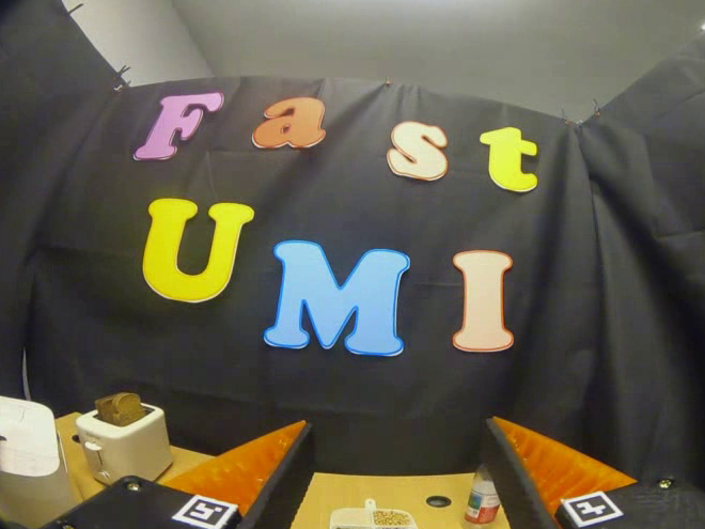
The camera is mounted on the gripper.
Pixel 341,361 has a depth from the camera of 80.8 centimeters.
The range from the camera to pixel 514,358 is 81.5 centimeters.
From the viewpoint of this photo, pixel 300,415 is 77.2 centimeters away.
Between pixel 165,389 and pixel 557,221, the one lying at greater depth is pixel 557,221.
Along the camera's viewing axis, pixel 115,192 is 88.9 centimeters out.
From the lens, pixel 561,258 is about 84.0 centimeters away.
